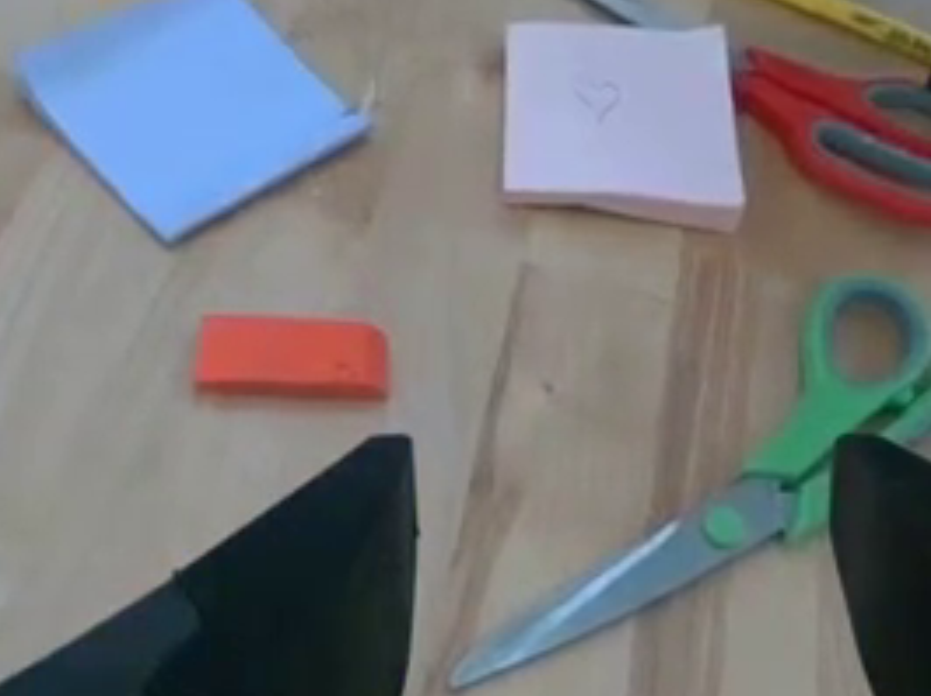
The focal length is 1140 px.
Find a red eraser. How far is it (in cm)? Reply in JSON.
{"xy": [292, 358], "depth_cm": 29.4}
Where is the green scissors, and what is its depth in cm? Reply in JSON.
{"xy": [799, 477], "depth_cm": 30.4}
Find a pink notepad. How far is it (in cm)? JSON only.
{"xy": [624, 117], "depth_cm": 36.8}
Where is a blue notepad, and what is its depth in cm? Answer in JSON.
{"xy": [197, 103], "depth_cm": 34.2}
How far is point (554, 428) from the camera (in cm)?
30.4
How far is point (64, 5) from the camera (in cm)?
36.3
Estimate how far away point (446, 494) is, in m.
0.286
